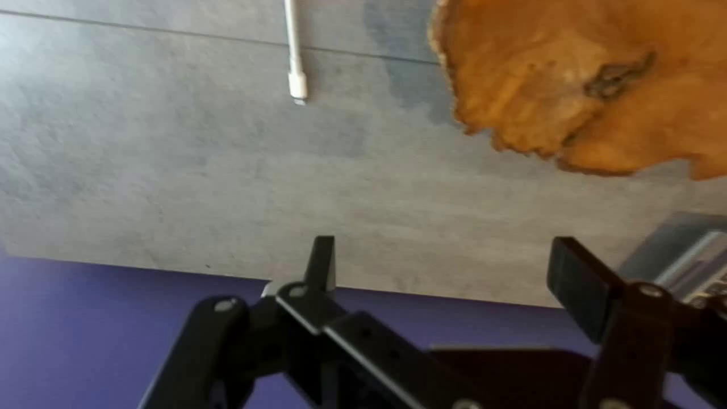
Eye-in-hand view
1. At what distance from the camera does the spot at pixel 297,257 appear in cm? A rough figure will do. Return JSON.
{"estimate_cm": 38}
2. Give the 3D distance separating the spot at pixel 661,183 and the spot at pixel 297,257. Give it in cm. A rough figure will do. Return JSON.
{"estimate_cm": 30}
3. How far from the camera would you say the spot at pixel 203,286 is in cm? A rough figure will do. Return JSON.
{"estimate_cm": 41}
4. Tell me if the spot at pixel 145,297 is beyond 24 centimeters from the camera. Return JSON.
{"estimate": true}
